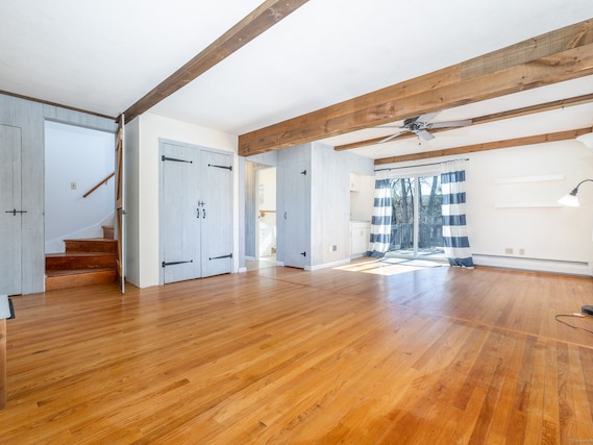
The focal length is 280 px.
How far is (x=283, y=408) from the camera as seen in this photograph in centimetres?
148

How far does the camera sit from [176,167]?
4.30 m

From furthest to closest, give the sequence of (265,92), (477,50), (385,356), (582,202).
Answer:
(582,202) → (265,92) → (477,50) → (385,356)

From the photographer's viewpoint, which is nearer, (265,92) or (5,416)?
(5,416)

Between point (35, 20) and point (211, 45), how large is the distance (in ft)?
4.14

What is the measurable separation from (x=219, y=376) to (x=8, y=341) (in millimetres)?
1830

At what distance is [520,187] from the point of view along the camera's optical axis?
17.7 feet

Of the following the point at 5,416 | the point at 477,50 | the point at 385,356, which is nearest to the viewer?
the point at 5,416

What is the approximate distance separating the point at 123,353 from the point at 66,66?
2.75 metres

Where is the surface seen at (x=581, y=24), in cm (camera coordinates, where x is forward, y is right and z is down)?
(212, 209, -146)

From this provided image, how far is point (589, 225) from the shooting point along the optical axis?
4.81 metres

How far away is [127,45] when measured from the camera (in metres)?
2.38

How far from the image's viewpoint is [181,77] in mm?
2733

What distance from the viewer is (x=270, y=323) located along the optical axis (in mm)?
2670

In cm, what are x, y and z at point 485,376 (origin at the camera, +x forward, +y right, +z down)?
(181, 119, 97)

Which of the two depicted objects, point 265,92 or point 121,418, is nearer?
point 121,418

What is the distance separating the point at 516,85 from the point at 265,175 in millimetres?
5716

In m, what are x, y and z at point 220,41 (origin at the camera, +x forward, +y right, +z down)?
(2.23, -0.60, -1.43)

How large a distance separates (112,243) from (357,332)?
4292 mm

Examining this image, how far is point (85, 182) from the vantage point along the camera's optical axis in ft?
18.2

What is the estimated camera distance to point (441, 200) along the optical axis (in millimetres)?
6393

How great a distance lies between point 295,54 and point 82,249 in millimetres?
4754
